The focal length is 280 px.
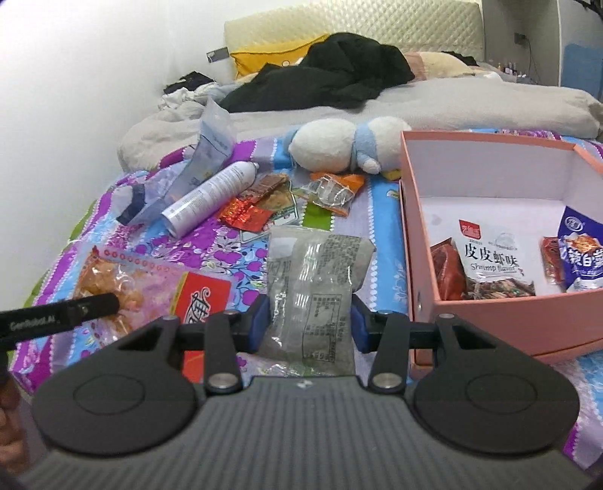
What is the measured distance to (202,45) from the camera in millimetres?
1677

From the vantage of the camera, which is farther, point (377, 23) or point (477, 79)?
point (377, 23)

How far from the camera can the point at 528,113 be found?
1.758 feet

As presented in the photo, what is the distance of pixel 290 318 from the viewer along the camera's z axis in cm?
13.2

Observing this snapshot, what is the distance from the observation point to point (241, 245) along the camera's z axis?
0.424m

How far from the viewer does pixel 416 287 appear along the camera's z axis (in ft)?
0.792

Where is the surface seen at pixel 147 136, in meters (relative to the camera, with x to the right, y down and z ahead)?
(-0.527, -0.318, 0.777)

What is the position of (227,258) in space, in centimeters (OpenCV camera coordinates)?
(-11.8, 3.7, 40.4)

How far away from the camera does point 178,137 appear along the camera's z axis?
0.767 metres

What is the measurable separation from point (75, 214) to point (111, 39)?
104.1 cm

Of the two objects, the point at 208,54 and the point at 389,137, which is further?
the point at 208,54

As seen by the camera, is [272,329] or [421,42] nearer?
[272,329]

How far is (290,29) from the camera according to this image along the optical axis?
4.911 feet

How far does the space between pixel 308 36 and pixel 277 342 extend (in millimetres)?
1941

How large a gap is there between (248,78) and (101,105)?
84.7cm

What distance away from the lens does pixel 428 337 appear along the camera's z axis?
83 millimetres

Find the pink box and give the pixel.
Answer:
(418,241)

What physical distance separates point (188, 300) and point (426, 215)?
1.147ft
